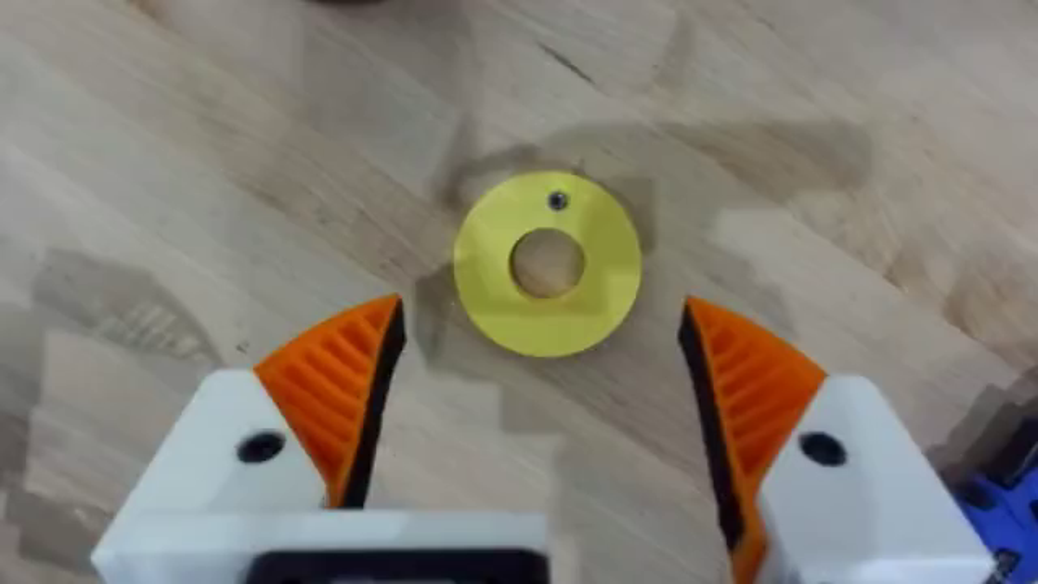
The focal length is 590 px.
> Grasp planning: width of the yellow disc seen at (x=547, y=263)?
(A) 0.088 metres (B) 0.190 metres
A
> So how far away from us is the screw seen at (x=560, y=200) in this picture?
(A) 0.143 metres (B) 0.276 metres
B
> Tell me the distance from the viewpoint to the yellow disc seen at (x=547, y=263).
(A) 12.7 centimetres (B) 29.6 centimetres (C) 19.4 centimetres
B
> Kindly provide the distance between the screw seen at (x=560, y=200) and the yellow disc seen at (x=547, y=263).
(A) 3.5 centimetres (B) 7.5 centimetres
A
